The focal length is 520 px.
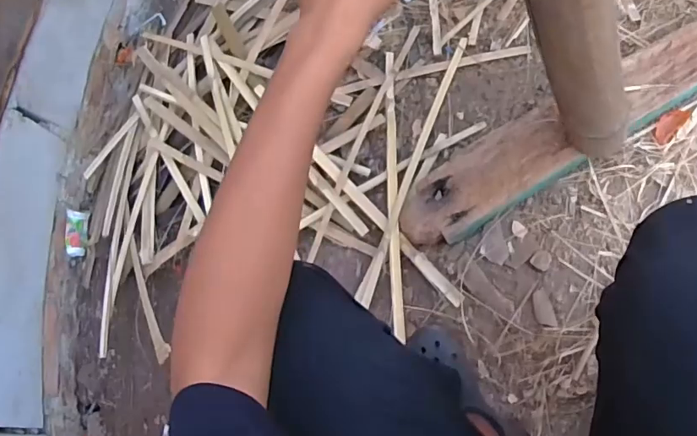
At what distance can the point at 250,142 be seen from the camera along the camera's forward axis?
0.329 m

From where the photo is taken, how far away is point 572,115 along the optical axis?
2.140ft

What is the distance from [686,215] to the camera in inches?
11.25

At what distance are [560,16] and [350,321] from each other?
1.196ft

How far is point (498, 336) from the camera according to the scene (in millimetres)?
760

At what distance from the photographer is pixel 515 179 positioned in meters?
0.774

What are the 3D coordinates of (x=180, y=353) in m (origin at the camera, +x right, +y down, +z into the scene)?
(-0.112, 0.081, 0.311)

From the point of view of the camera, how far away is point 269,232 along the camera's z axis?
32.9 cm

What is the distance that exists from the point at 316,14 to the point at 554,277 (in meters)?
0.584

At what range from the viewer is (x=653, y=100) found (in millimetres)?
732

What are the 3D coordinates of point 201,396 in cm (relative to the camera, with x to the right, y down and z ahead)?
(-9.5, 10.2, 29.1)

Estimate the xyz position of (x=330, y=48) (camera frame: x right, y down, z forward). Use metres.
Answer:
(-0.017, -0.110, 0.334)

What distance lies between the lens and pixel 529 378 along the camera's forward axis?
726mm

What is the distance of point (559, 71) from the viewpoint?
0.570 meters
